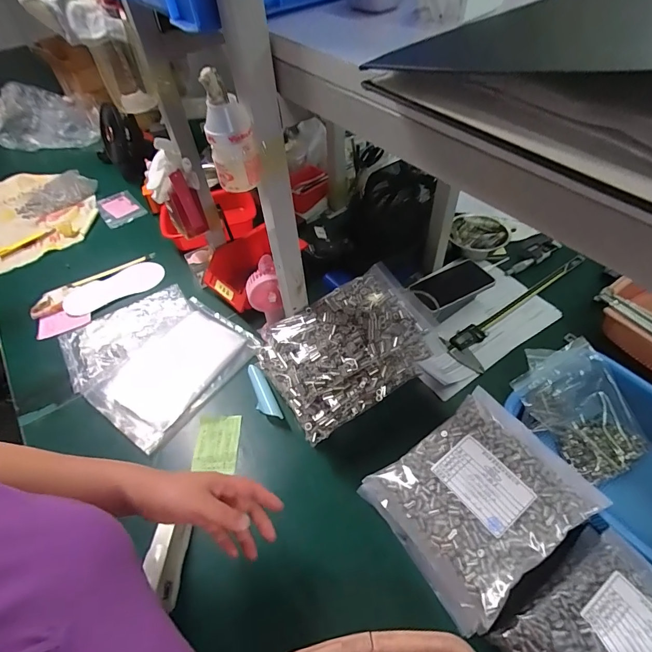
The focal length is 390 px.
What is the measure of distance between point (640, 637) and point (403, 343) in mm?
383

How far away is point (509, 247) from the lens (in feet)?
2.771

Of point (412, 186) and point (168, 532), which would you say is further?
point (412, 186)

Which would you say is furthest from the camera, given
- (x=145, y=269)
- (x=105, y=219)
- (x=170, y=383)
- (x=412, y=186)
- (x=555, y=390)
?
(x=105, y=219)

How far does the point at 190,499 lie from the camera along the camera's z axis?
1.304 ft

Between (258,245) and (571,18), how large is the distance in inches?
23.75

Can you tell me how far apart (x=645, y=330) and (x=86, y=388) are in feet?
3.146

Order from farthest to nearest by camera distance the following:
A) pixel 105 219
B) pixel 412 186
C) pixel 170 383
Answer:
pixel 105 219
pixel 412 186
pixel 170 383

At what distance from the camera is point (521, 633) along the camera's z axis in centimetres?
40.4

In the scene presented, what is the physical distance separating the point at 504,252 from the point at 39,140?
1979 mm

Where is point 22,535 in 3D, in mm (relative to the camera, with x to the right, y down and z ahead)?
(-186, 129, 241)

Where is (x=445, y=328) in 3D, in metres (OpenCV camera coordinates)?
(0.218, 0.004, 0.720)

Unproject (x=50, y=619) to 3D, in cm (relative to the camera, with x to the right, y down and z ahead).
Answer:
(-14.9, 15.8, 21.2)

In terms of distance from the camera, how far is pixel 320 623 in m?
0.471

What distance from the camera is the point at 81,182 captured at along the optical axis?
128.4cm

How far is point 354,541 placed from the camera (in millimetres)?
543

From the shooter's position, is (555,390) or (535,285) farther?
(535,285)

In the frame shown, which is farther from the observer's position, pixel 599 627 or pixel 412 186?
pixel 412 186

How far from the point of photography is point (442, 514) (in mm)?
457

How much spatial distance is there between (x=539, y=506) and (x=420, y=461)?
0.139 m

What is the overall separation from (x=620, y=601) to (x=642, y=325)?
16.94 inches

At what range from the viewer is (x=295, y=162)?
1.122 m

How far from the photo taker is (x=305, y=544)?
21.40 inches
